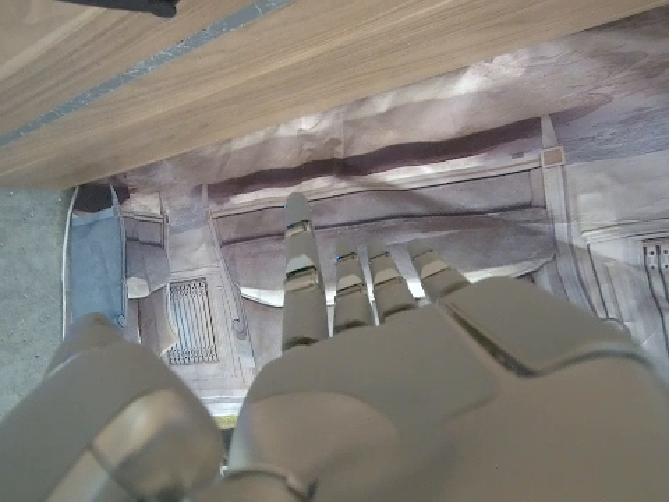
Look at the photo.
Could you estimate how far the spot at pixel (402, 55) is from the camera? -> 41.2 cm
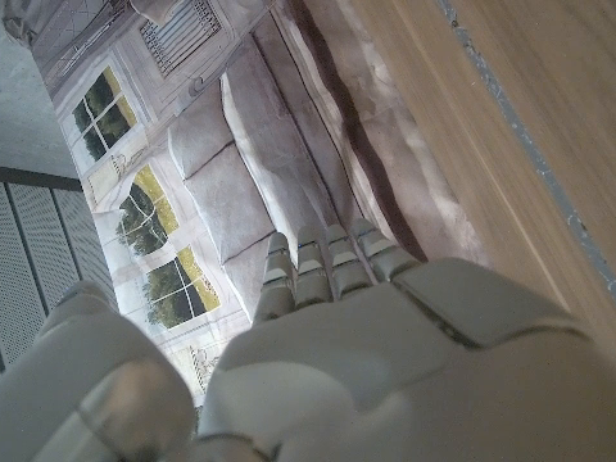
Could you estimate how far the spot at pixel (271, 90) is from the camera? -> 56.0 cm
